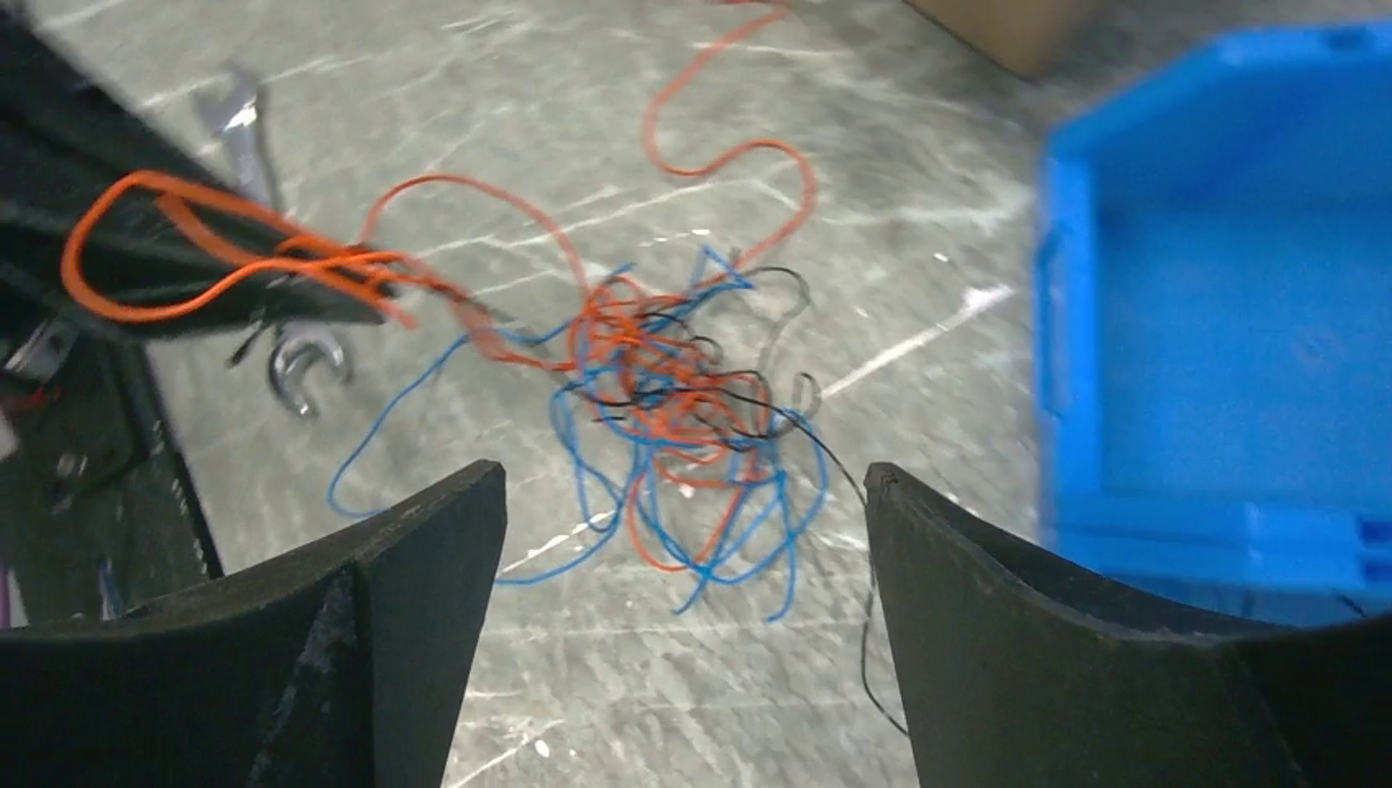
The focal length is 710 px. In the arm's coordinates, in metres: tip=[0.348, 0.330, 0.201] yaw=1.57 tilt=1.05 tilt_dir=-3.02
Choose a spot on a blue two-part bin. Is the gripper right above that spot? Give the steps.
Blue two-part bin: pixel (1215, 263)
Spot straight below the gripper: (783, 497)
Offset right in the image: about 0.189 m
Offset up in the image: about 0.098 m
Image right, in the arm's axes = (cos(yaw), sin(yaw)) = (cos(1.57), sin(1.57)) = (0.001, 1.000)
Image up, in the arm's axes = (-sin(yaw), cos(yaw)) = (-1.000, 0.001)
Move = offset right * image right + offset up * image up = 0.189 * (0.001, 1.000) + 0.098 * (-1.000, 0.001) = (-0.098, 0.189) m
Target = tip + move = (0.348, 0.330) + (-0.098, 0.189) = (0.250, 0.519) m
Distance to move = sqrt((-0.098)^2 + 0.189^2) = 0.213 m
Lined up (within 0.02 m)? 0.213 >= 0.02, so no
